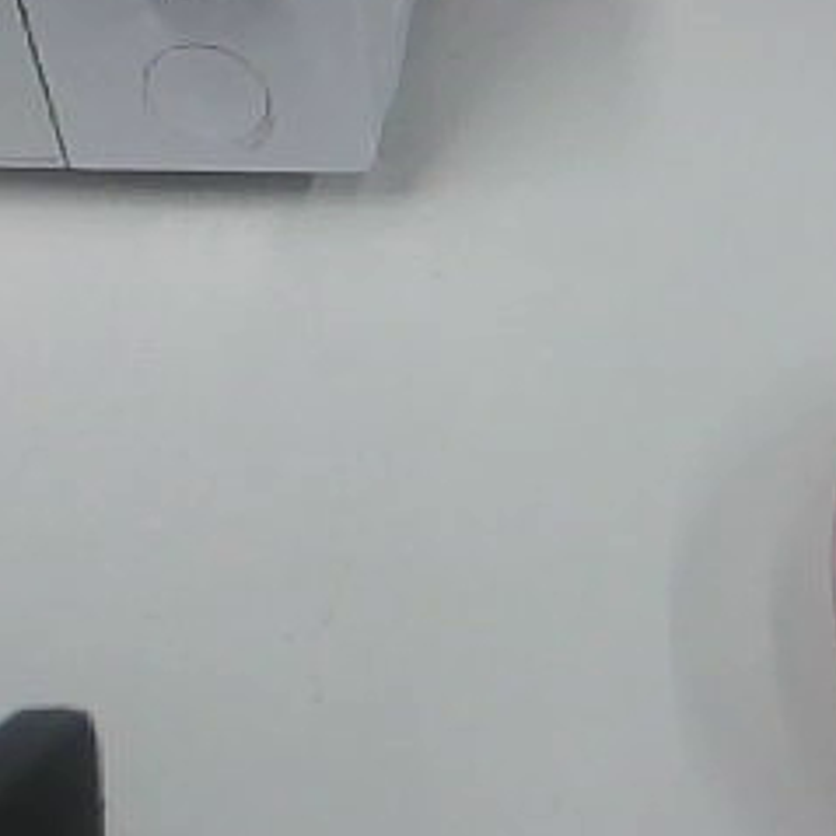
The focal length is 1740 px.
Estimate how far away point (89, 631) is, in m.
0.426
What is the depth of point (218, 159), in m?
0.522
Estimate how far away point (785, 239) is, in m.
0.522
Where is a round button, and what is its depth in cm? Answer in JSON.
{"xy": [201, 85], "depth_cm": 50.2}
